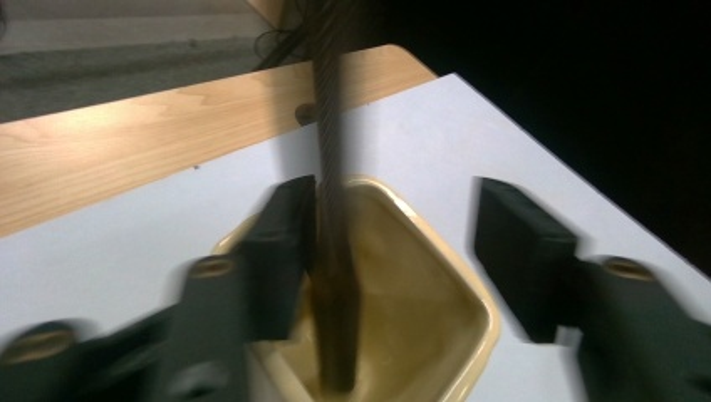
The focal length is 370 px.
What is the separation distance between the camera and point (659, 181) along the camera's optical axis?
851 millimetres

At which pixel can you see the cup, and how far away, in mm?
[418,302], 160 mm

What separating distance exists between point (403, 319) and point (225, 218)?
13.8cm

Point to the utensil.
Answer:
(334, 191)

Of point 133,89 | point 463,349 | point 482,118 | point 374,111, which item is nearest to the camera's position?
point 463,349

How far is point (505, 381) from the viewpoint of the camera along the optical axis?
246 millimetres

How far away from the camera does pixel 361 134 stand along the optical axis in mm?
357

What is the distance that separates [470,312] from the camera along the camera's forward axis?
13.6 centimetres

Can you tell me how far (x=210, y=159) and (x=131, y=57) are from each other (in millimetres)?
1247

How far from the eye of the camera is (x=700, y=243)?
0.831 m

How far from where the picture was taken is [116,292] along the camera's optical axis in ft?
0.631

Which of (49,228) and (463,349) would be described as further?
(49,228)

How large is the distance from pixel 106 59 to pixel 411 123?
1256 mm

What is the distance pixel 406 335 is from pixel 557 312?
0.102 m

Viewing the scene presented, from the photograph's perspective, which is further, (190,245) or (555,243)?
(190,245)

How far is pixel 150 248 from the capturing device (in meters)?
0.212

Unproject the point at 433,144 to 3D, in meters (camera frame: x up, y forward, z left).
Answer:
(0.061, 0.391, -0.083)

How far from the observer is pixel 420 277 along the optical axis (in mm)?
154

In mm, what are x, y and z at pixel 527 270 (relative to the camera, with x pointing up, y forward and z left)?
(-15, 79, -37)
